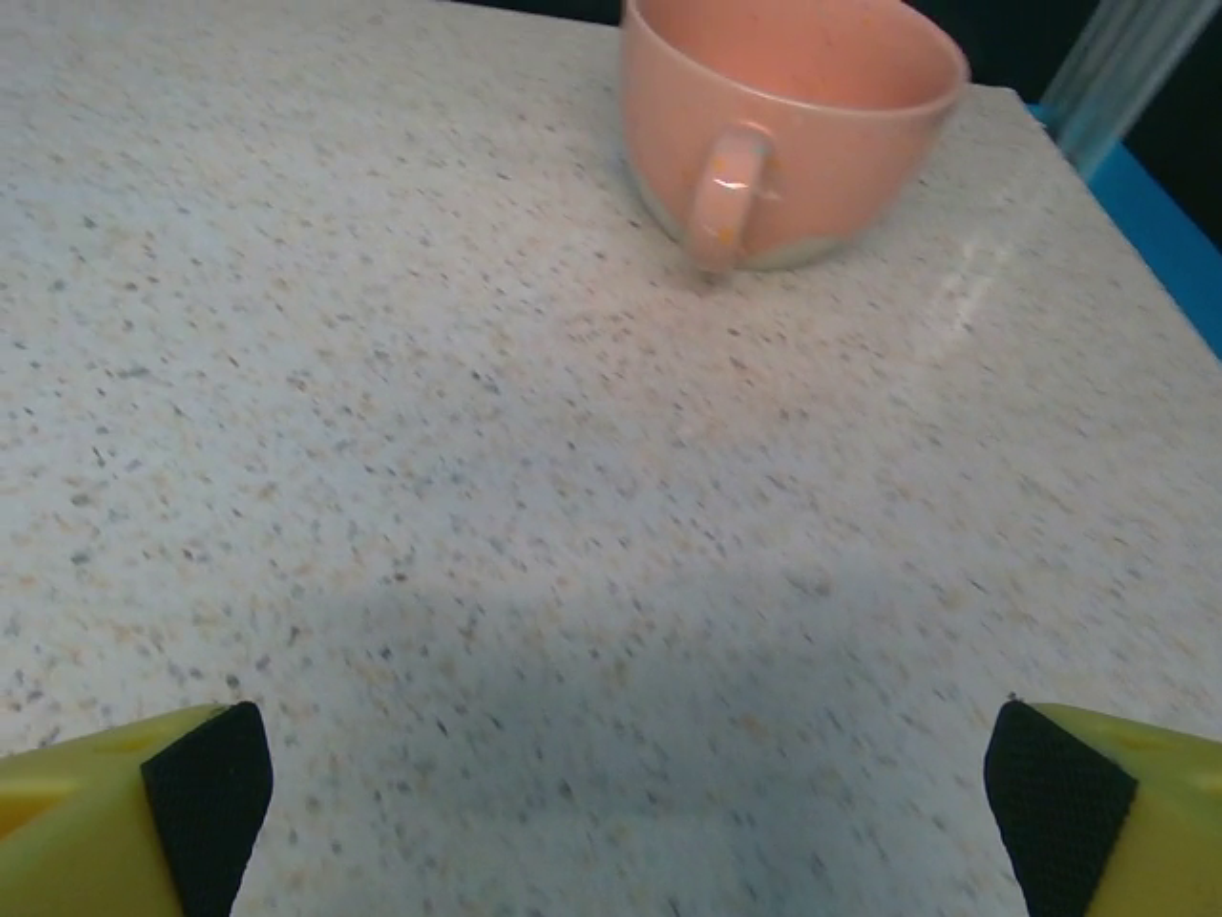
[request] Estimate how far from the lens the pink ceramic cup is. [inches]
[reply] Looks like 8.3 inches.
